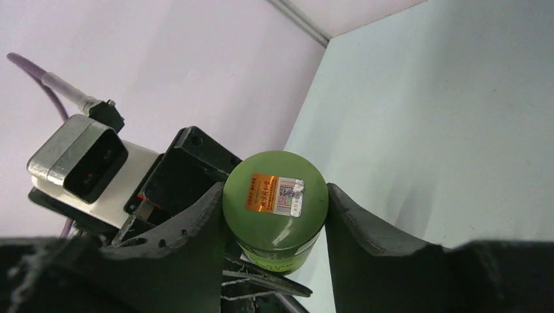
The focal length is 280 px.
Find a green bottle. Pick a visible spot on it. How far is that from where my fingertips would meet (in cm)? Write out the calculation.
Where the fingertips would meet: pixel (278, 190), depth ~ 14.9 cm
Green bottle: pixel (276, 192), depth ~ 12.2 cm
Forward = object depth - fingertip depth = 12.2 - 14.9 = -2.7 cm
Right of the fingertips ~ -0.1 cm
Down from the fingertips ~ -0.2 cm
Distance = sqrt(forward**2 + right**2 + down**2) = sqrt((-2.7)**2 + (-0.1)**2 + (-0.2)**2) = 2.7 cm
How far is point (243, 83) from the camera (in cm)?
82.5
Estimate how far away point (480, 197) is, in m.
0.376
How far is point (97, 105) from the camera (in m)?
0.178
